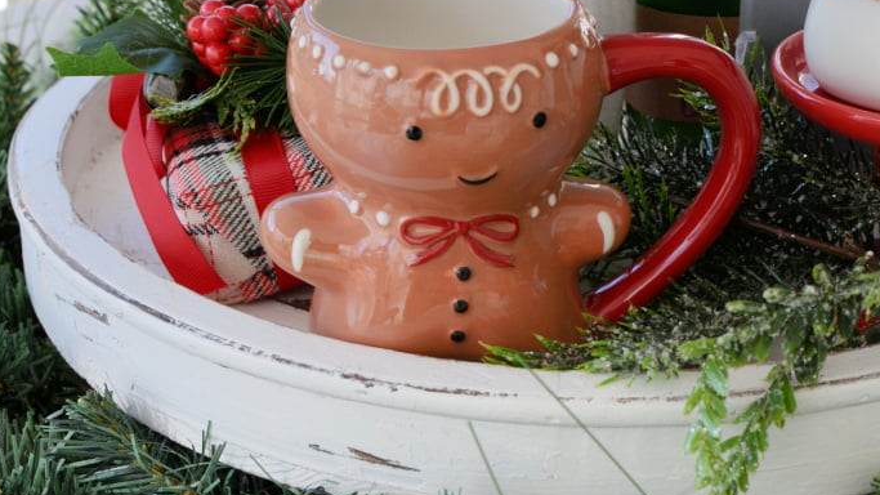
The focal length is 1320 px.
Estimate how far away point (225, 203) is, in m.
0.577
